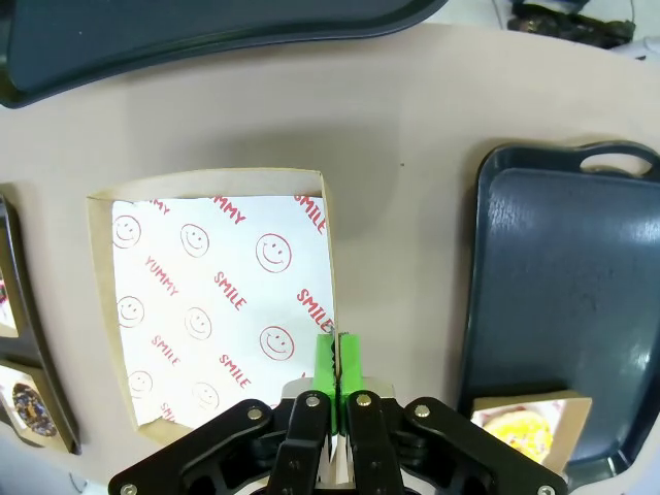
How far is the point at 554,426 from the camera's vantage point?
0.995 ft

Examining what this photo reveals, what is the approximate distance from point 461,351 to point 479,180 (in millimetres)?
157

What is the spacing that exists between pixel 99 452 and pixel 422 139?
0.587 m

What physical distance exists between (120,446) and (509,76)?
0.621 m

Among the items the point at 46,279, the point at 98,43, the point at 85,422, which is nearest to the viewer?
the point at 98,43

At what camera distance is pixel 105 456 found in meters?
0.428

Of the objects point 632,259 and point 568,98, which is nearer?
point 568,98

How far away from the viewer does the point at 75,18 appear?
0.269 meters

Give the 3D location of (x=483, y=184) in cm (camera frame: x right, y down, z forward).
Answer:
(11.6, -5.6, 26.7)

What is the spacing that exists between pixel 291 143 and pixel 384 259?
12.1 cm

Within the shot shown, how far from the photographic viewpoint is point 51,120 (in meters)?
0.301

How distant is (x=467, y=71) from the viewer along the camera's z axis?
260 mm

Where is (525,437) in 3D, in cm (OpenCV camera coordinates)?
(19.2, 17.8, 30.4)

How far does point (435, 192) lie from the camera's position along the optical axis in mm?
289

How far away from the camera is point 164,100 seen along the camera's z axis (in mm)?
288

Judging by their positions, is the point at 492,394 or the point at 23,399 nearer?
the point at 492,394

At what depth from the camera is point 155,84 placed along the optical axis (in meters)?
0.285

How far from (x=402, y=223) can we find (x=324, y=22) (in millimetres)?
176

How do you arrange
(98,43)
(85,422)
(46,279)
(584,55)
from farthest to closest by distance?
(85,422) > (46,279) > (98,43) > (584,55)

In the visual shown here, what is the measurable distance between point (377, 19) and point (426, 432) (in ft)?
0.942

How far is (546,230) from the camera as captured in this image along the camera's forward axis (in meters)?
0.283

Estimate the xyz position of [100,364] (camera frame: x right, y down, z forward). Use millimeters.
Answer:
(-275, 129, 375)

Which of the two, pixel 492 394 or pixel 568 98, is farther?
pixel 492 394
